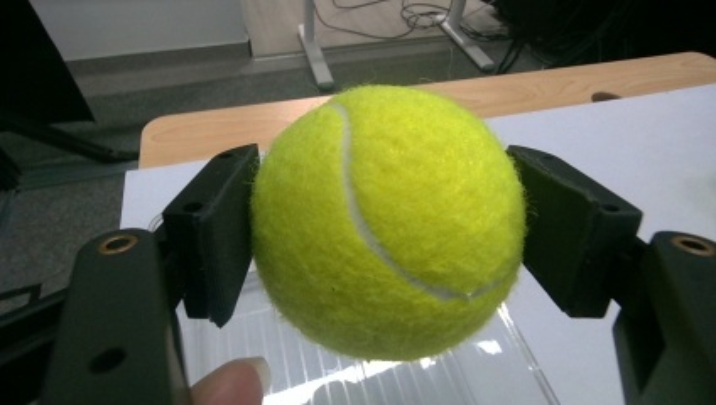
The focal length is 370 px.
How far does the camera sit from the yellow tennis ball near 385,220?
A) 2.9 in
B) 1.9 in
A
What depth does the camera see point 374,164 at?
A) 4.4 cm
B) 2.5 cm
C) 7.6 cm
C
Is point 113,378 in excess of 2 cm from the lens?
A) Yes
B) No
A
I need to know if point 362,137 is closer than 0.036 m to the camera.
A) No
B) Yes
A
